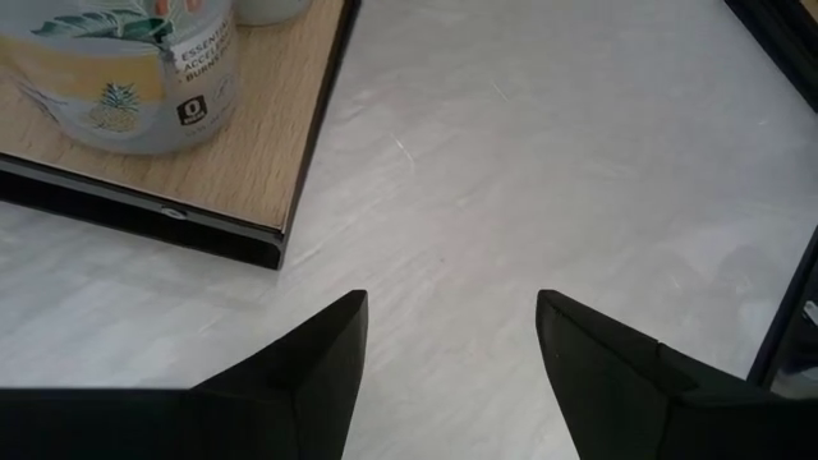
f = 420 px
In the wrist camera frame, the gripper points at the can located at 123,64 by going up.
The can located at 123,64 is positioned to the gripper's left.
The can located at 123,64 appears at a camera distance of 8.8 cm.
